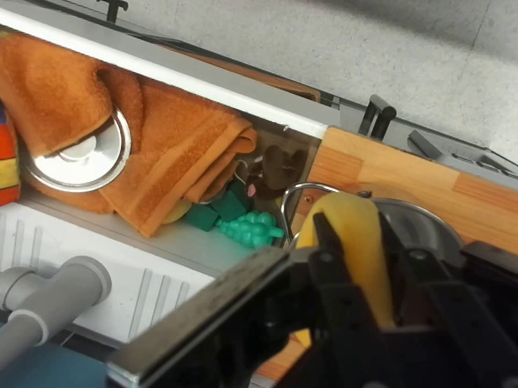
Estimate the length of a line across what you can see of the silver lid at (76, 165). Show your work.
Physical size ~ 9.5 cm
Endpoints: (43, 184), (130, 136)
Size in the image = sqrt((130 - 43)**2 + (184 - 136)**2) = 99 px
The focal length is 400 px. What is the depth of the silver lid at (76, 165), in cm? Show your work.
Distance from the camera = focal length * physical size / size in the image = 400 * 9.5 / 99 = 38.4 cm
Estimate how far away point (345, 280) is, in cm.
11.1
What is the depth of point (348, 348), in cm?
8.0
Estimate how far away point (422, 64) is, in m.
0.849
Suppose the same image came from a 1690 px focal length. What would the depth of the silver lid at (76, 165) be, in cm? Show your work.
Distance from the camera = focal length * physical size / size in the image = 1690 * 9.5 / 99 = 162.2 cm
